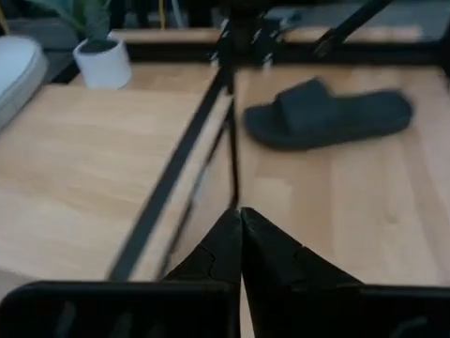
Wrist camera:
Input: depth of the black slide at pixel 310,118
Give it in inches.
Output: 16.3 in
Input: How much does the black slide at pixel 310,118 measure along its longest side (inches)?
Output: 9.7 in
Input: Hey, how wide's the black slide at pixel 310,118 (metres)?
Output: 0.091 m
